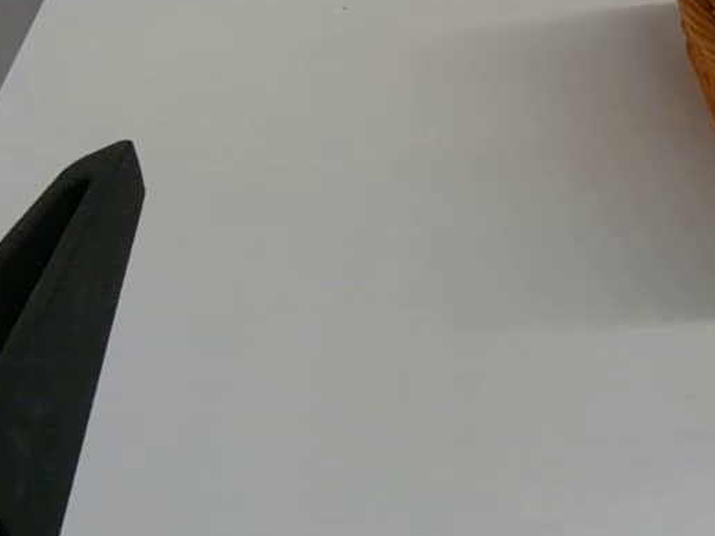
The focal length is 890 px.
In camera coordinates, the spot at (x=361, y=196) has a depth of 0.404 m.
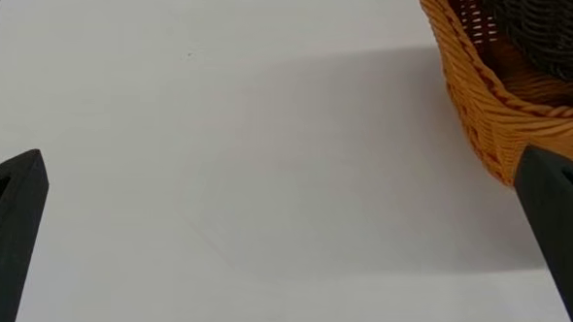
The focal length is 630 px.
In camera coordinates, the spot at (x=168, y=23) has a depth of 0.549 m.
